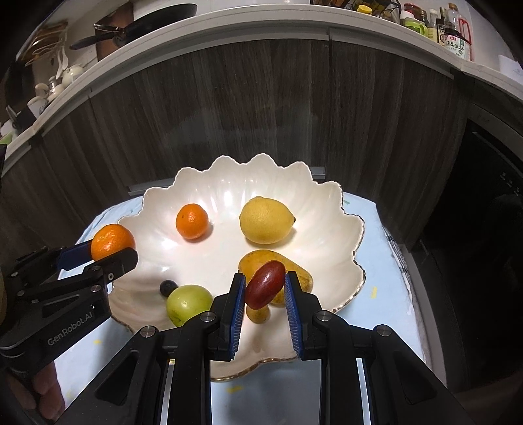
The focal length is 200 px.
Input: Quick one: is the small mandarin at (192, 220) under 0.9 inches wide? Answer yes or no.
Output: No.
